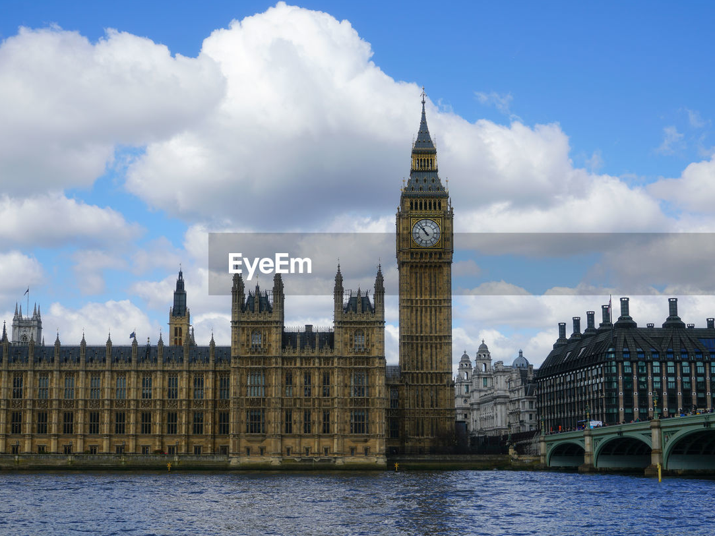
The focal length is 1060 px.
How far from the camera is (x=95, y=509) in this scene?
260 ft

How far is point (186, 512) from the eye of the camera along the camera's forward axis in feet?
256

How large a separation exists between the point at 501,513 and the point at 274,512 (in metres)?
16.7

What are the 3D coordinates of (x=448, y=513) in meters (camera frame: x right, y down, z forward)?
(6.58, 17.83, 76.98)

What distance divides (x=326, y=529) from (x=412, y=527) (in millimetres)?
5538

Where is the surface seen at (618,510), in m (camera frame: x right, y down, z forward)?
(19.17, 17.85, 78.18)

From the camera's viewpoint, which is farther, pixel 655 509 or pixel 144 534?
pixel 655 509

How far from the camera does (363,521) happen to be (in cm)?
7122

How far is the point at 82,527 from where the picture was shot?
2688 inches

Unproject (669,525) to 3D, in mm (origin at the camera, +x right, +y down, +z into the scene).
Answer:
(20254, 16699, 69075)

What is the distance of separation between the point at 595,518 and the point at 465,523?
9857 mm

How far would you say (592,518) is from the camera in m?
73.9

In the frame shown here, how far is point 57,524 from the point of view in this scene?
70.0 m

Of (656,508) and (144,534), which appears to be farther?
(656,508)

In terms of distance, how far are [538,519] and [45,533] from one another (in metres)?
33.3

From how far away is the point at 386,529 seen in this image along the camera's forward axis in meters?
67.1

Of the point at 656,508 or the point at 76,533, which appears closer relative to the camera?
the point at 76,533

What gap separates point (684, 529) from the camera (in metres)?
66.8

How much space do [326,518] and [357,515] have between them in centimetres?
260

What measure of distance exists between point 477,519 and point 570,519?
6.52m

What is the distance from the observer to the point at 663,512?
250ft
